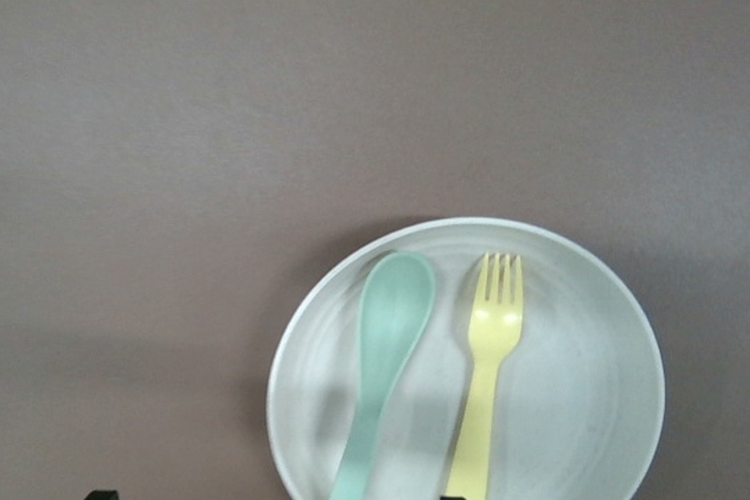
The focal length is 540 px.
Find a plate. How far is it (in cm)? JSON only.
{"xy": [579, 403], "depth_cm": 29.5}
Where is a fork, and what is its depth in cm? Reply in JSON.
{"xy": [496, 319], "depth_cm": 27.7}
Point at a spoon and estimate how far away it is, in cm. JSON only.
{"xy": [400, 287], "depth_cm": 27.5}
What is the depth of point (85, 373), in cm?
31.0
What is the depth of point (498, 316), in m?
0.276
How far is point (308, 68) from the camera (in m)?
0.267
